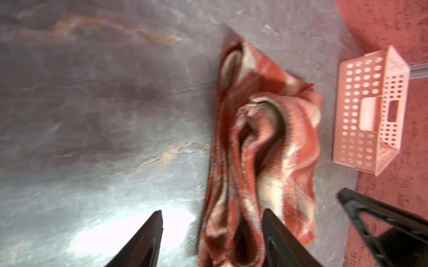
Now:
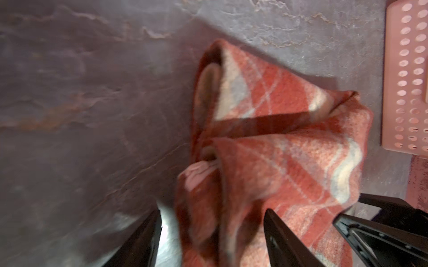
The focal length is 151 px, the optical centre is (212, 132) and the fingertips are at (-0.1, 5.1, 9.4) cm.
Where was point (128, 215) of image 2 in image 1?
[176, 109]
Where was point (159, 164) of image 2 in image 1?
[198, 89]
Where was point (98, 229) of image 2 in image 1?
[160, 107]
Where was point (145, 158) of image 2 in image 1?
[193, 82]
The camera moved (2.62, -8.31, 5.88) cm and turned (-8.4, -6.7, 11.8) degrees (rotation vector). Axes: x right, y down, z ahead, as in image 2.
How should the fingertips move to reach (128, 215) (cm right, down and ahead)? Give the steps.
Match in image 1: (176, 109)
Lens distortion: small
With the camera's turn undone = (176, 109) rotated by (8.4, 6.7, -11.8) degrees = (187, 93)
Disparity in y = 93 - 215 = -122 px
Pixels from centre = 93 - 132 = -39 px
Depth = (focal length × move down - pixels from centre × move ahead) / disparity = (151 × (-8.31) - (-39) × 5.88) / (-122) = (-1254.81 - (-229.32)) / (-122) = -1025.49 / (-122) = 8.4 cm
Right of the camera ≈ -4.7 cm
Down from the camera ≈ 4.3 cm
From the fingertips = (right, down, depth) - fingertips = (-4.7, 4.3, 8.4) - (-0.1, 5.1, 9.4) = (-4.6, -0.8, -1.0) cm
Would the fingertips close on that exact spot? maybe
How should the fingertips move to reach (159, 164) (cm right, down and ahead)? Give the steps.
Match in image 1: (198, 89)
Lens distortion: small
With the camera's turn undone = (198, 89) rotated by (8.4, 6.7, -11.8) degrees = (204, 67)
Disparity in y = 67 - 164 = -97 px
Pixels from centre = 67 - 132 = -65 px
Depth = (focal length × move down - pixels from centre × move ahead) / disparity = (151 × (-8.31) - (-65) × 5.88) / (-97) = (-1254.81 - (-382.2)) / (-97) = -872.61 / (-97) = 9.0 cm
Right of the camera = (x - centre x) × depth / focal length = (159 - 212) × 9.0 / 151 = -3.2 cm
Down from the camera = (y - centre y) × depth / focal length = (164 - 132) × 9.0 / 151 = 1.9 cm
From the fingertips = (right, down, depth) - fingertips = (-3.2, 1.9, 9.0) - (-0.1, 5.1, 9.4) = (-3.1, -3.2, -0.4) cm
Would the fingertips close on that exact spot? no
